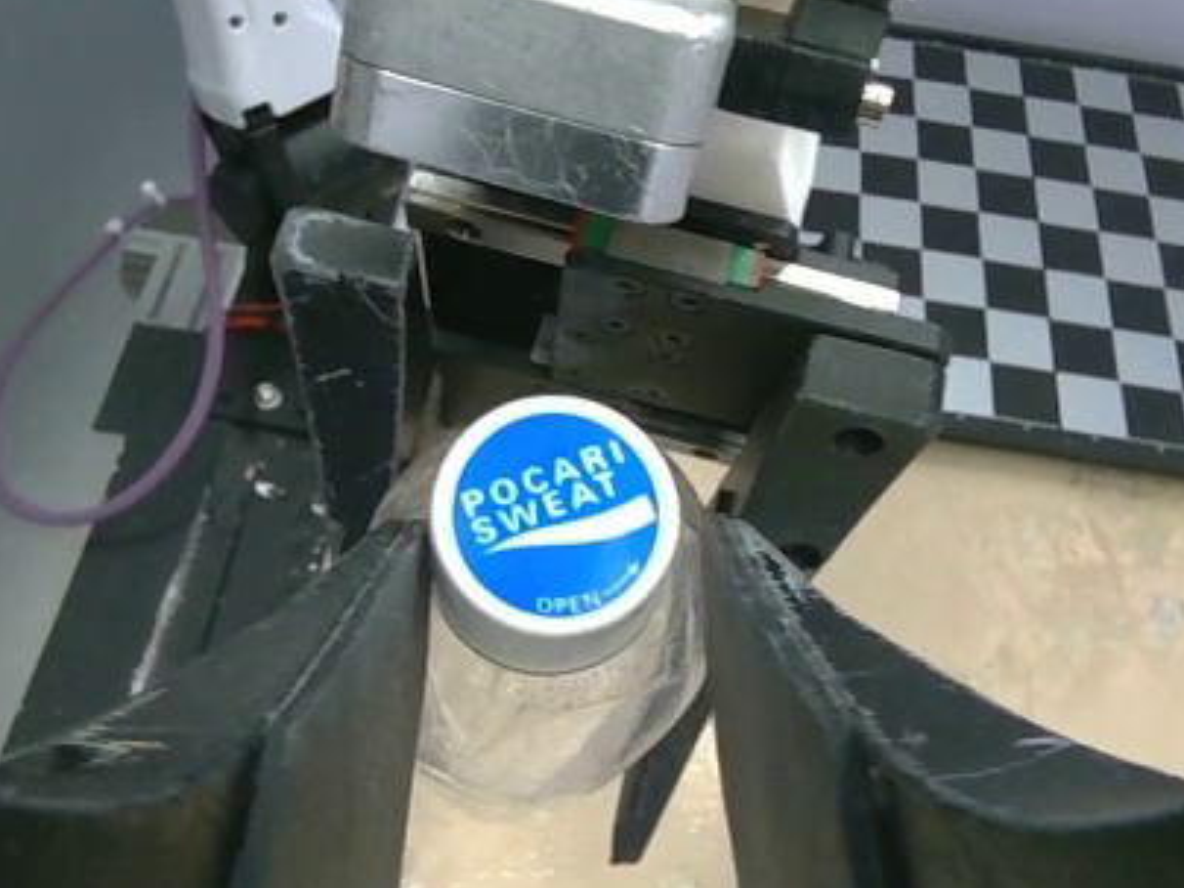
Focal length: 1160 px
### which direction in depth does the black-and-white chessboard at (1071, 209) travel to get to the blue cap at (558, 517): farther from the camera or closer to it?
closer

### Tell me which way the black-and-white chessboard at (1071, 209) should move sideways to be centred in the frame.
left

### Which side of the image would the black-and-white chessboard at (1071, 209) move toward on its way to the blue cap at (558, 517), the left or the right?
left

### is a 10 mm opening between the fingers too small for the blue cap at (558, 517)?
yes

